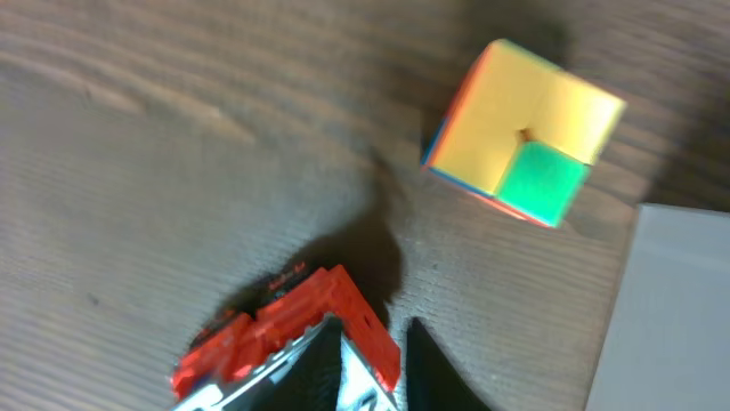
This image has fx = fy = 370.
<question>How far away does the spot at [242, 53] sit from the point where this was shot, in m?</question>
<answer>The camera is 0.178m from the spot at [242, 53].</answer>
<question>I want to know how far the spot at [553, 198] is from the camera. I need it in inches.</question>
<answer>I'd estimate 5.1in.</answer>
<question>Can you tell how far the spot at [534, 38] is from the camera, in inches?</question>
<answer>Roughly 6.7in from the viewpoint.</answer>
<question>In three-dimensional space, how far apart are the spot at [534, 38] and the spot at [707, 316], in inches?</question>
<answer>It's about 6.2in.</answer>
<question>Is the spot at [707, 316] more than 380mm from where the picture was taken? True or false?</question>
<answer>False.</answer>
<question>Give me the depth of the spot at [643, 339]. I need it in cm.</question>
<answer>17.8cm.</answer>
